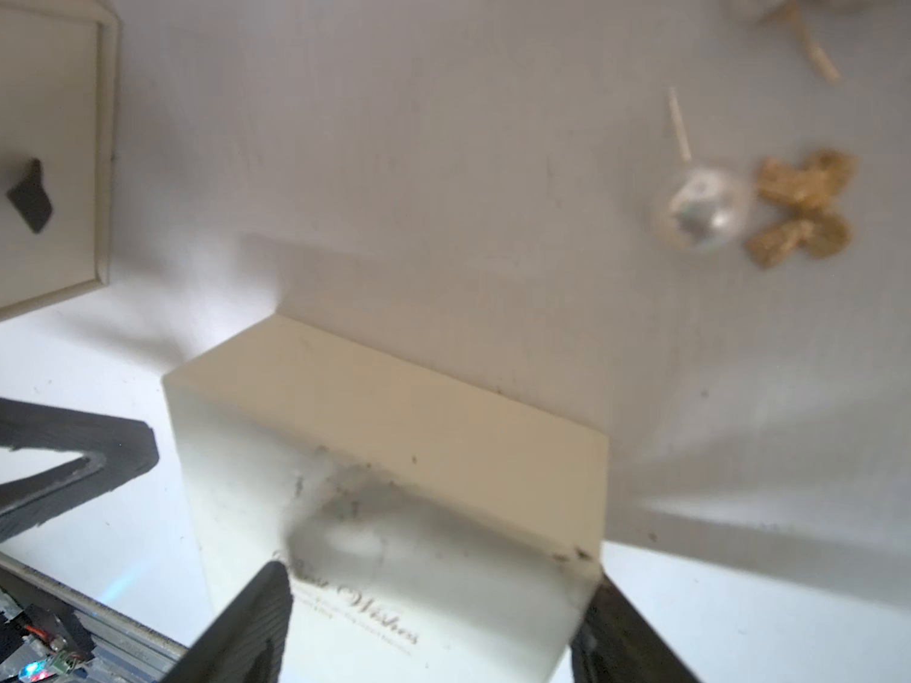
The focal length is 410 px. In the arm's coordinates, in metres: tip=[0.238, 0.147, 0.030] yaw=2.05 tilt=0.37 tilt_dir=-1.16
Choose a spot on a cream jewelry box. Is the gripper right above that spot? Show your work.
Cream jewelry box: at (396, 451)
Spot straight below the gripper: (415, 588)
Offset right in the image ≈ -0.003 m
Offset up in the image ≈ 0.038 m
Image right, in the arm's axes = (cos(yaw), sin(yaw)) = (cos(2.05), sin(2.05)) = (-0.461, 0.887)
Image up, in the arm's axes = (-sin(yaw), cos(yaw)) = (-0.887, -0.461)
Move = offset right × image right + offset up × image up = -0.003 × (-0.461, 0.887) + 0.038 × (-0.887, -0.461) = (-0.032, -0.020) m
Goal = tip + move = (0.238, 0.147) + (-0.032, -0.020) = (0.206, 0.127) m
Distance to move = √((-0.032)² + (-0.020)²) = 0.038 m
Lined up (within 0.02 m)? 0.038 ≥ 0.02, so no
